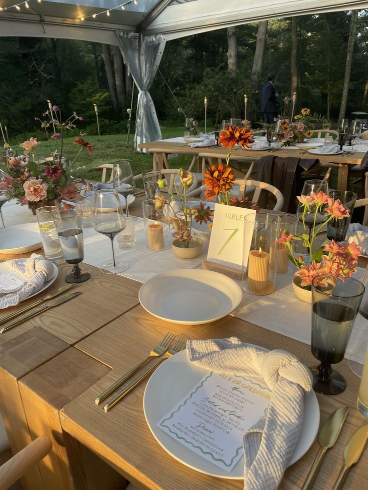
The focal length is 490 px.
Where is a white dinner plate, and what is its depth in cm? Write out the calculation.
Pixel: (177, 389)
Endpoints: (144, 396), (308, 447)
Apparent size = √((308 - 144)² + (447 - 396)²) = 172 px
Actual size ≈ 26.5 cm
Distance from the camera = focal length × actual size / apparent size = 490 × 26.5 / 172 = 75.5 cm
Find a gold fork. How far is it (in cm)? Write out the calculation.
Pixel: (148, 371)
Endpoints: (104, 409), (188, 336)
Apparent size = √((188 - 104)² + (409 - 336)²) = 111 px
Actual size ≈ 19.2 cm
Distance from the camera = focal length × actual size / apparent size = 490 × 19.2 / 111 = 84.8 cm
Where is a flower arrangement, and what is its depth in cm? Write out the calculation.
Pixel: (334, 250)
Endpoints: (318, 192), (322, 284)
Apparent size = √((322 - 318)² + (284 - 192)²) = 92 px
Actual size ≈ 18.0 cm
Distance from the camera = focal length × actual size / apparent size = 490 × 18.0 / 92 = 95.9 cm
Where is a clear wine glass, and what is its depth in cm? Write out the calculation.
Pixel: (109, 223)
Endpoints: (105, 189), (115, 272)
Apparent size = √((115 - 105)² + (272 - 189)²) = 84 px
Actual size ≈ 20.1 cm
Distance from the camera = focal length × actual size / apparent size = 490 × 20.1 / 84 = 117.2 cm
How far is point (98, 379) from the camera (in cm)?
83.6
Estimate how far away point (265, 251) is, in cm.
105.8
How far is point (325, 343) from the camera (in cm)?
77.7
